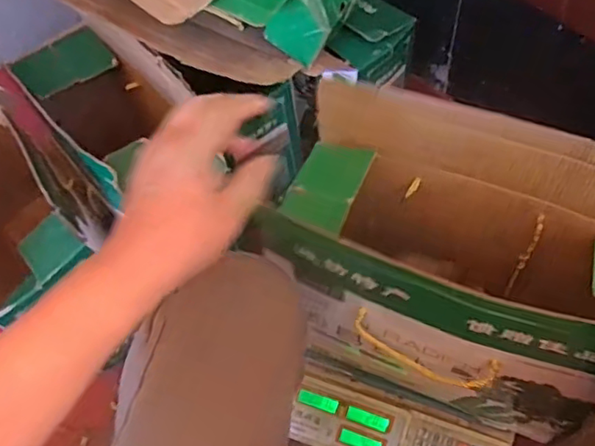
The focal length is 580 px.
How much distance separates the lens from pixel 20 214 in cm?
93.2

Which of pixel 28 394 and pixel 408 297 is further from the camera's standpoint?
pixel 408 297

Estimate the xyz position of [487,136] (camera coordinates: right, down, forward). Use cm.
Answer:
(17.7, -7.9, 53.7)

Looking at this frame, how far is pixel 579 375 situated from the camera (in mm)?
482

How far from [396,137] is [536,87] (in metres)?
0.432

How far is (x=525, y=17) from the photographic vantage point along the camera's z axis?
34.57 inches

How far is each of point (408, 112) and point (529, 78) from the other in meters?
0.434

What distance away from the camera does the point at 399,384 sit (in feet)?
2.271

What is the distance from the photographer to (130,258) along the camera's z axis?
328 mm

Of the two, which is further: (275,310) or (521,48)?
(521,48)

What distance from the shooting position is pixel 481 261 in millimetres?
649

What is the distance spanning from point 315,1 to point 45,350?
19.91 inches

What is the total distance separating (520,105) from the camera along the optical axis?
917mm

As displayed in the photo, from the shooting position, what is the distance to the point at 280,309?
0.453m

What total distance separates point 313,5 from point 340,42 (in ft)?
0.456

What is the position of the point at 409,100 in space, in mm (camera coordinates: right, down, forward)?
(108, -116, 559)

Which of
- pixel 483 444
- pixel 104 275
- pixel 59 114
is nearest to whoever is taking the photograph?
pixel 104 275

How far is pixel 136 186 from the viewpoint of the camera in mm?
346

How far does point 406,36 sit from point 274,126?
0.731 ft

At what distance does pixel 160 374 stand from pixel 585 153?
392 mm

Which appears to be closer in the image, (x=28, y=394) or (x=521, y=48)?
(x=28, y=394)

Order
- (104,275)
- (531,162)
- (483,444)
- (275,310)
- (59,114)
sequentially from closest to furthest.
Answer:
(104,275), (275,310), (531,162), (483,444), (59,114)

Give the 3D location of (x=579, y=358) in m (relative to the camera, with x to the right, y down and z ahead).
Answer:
(0.226, 0.109, 0.445)
